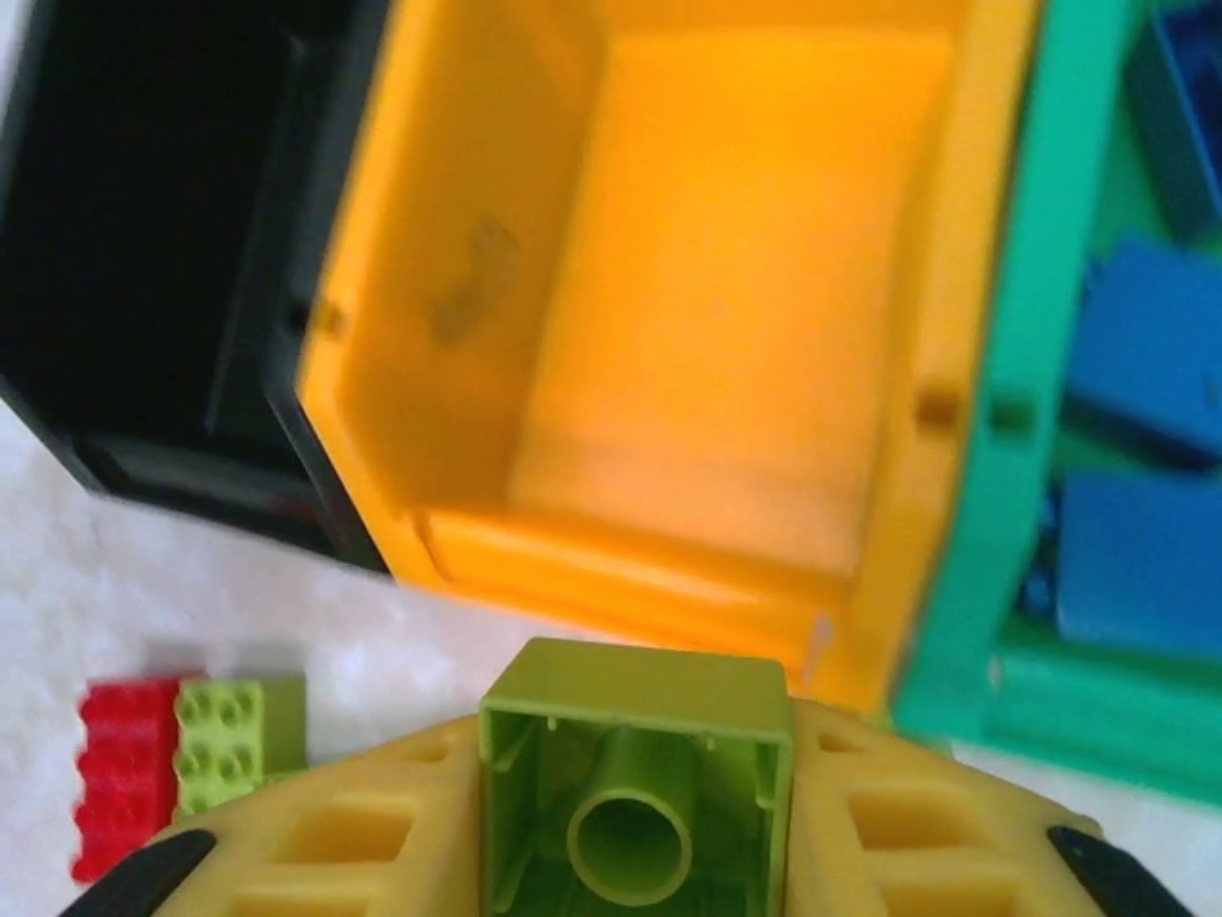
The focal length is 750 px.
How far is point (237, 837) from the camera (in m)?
0.06
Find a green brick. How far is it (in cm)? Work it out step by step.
Pixel: (638, 765)
Edge pixels: (484, 778), (791, 778)
Span in pixels = 791 - 484 = 307 px
Physical span: about 3.0 cm
Distance = focal length * physical span / span in pixels = 750 * 3.0 / 307 = 7.3 cm
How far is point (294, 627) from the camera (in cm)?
24.3
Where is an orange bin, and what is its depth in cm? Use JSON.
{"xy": [638, 367], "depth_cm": 21.0}
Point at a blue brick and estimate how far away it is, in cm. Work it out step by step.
Pixel: (1138, 562)
Edge pixels: (1138, 476), (1138, 648)
Span in pixels = 648 - 476 = 172 px
Physical span: about 3.2 cm
Distance = focal length * physical span / span in pixels = 750 * 3.2 / 172 = 14.0 cm
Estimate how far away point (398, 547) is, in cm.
17.9
